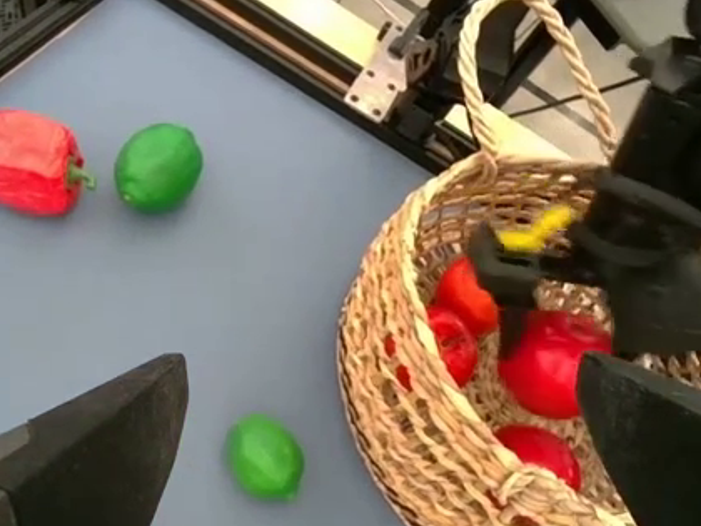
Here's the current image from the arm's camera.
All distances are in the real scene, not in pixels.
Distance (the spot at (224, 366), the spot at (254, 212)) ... 16.0 centimeters
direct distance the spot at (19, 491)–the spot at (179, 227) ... 45.7 centimeters
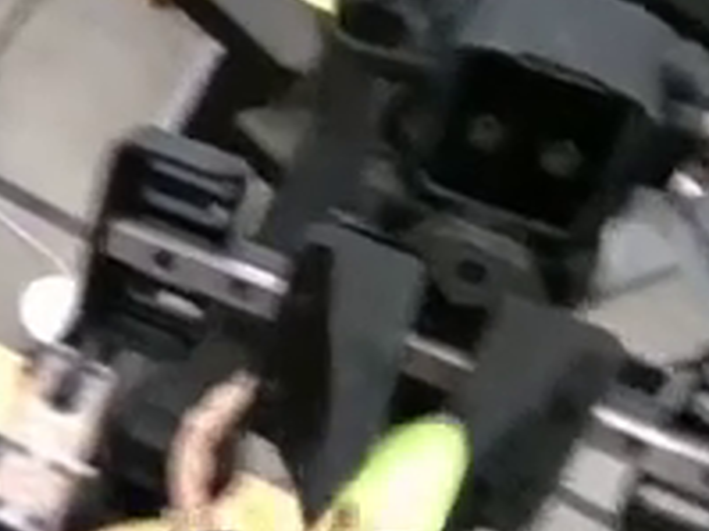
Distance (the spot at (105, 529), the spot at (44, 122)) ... 220.8 centimeters
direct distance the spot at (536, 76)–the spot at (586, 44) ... 1.5 centimeters
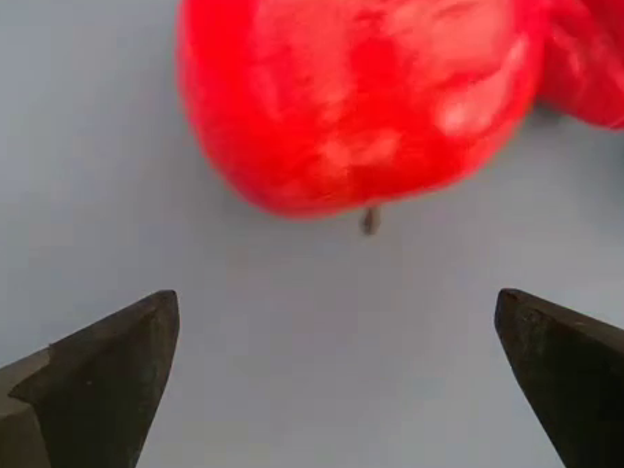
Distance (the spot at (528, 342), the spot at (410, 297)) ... 6.8 centimeters
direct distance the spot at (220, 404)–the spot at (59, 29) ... 11.9 centimeters
